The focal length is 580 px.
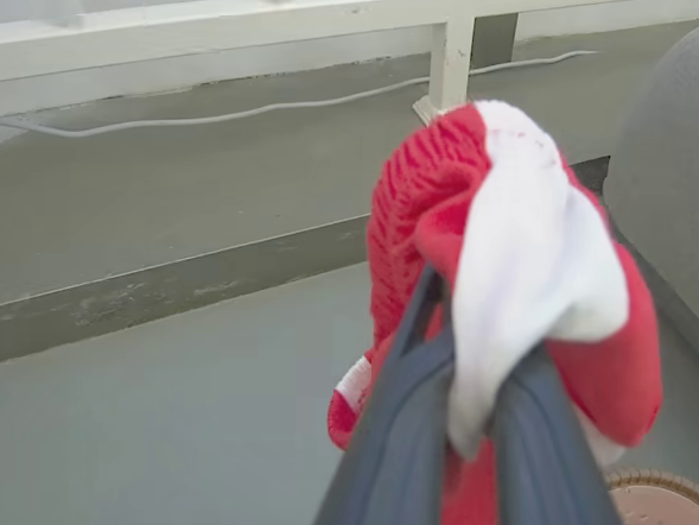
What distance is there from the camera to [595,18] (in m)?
0.956

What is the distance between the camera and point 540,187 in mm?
87

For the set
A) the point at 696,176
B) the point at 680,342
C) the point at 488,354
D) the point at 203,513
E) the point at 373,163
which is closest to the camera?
the point at 488,354

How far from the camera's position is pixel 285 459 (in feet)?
1.792

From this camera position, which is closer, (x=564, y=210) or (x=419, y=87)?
(x=564, y=210)

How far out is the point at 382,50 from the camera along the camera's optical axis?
898mm

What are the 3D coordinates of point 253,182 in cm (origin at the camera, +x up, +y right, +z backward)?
(9.4, -10.8, -69.5)

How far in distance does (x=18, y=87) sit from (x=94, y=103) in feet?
0.294

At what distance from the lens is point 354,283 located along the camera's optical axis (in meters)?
0.678

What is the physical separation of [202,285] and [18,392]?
192 millimetres

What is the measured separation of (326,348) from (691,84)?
43.2 cm

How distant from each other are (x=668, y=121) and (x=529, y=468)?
0.512 metres

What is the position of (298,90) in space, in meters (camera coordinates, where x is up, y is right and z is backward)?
(0.245, -0.070, -0.835)

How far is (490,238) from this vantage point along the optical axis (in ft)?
0.265

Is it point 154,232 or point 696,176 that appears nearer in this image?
point 696,176

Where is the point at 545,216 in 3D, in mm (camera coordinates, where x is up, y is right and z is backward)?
(7, 29, -82)

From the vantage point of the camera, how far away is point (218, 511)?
520mm

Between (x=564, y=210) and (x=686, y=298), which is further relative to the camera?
(x=686, y=298)

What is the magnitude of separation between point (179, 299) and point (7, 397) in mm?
175

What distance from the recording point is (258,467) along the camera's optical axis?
544mm

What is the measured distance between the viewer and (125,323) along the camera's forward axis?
643 mm

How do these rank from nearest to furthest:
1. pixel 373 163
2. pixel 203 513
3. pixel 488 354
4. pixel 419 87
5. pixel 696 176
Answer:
pixel 488 354 < pixel 696 176 < pixel 203 513 < pixel 373 163 < pixel 419 87

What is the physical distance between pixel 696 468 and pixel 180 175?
632mm
